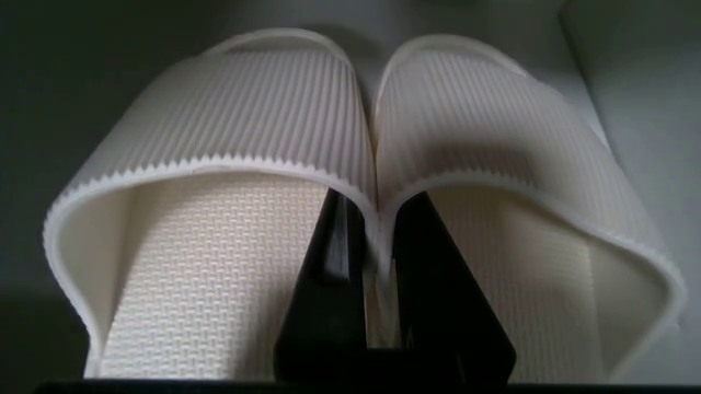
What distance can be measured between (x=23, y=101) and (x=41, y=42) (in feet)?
0.135

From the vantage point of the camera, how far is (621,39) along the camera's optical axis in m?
0.184

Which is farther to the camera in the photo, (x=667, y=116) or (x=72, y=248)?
(x=667, y=116)

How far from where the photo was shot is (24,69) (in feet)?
0.656

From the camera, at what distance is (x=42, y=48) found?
20.6 cm

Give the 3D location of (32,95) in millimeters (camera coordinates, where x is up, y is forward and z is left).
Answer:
(55, 194, 173)

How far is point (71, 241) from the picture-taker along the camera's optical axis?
11.0 cm

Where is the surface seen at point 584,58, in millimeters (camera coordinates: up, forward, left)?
(83, 212, -141)

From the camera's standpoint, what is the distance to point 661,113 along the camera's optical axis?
0.160 m

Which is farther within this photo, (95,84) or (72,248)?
(95,84)

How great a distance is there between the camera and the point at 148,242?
121 millimetres

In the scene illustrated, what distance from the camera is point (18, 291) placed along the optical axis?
152mm

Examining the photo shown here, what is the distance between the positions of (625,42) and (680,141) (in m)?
0.064

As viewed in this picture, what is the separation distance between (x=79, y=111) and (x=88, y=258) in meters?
0.116

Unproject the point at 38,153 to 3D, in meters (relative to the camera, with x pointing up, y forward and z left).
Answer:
(0.022, 0.182, 0.159)

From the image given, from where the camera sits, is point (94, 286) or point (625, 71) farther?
point (625, 71)

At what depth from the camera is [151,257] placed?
118 millimetres

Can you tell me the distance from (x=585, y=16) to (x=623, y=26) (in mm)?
35

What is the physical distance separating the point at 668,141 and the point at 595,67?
6.9cm

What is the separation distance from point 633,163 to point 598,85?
54mm

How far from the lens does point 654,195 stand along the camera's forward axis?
0.527 feet
